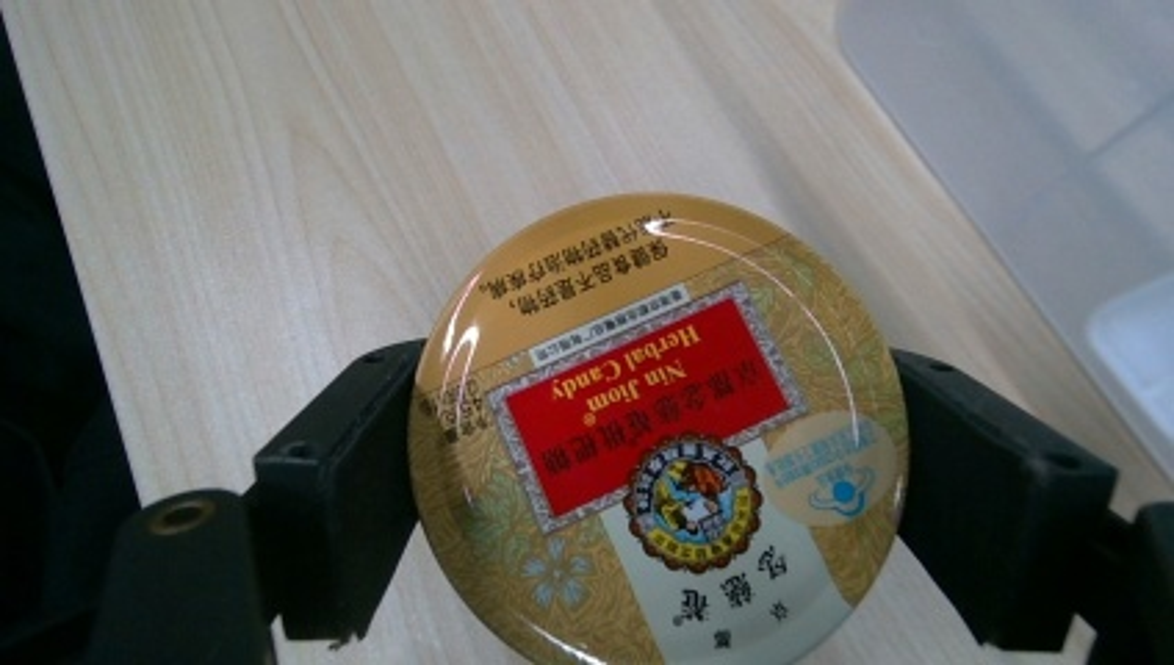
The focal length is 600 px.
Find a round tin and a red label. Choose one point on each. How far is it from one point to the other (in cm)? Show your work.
Round tin: pixel (657, 450), depth ≈ 7.8 cm
Red label: pixel (679, 380), depth ≈ 8.0 cm
Gap across the image ≈ 0.9 cm
Depth gap = 8.0 - 7.8 = 0.2 cm
Total distance = sqrt(gap across the image^2 + depth gap^2) = sqrt(0.9^2 + 0.2^2) = 0.9 cm
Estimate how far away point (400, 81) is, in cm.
18.5
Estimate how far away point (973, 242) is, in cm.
16.7
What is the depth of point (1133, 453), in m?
0.15
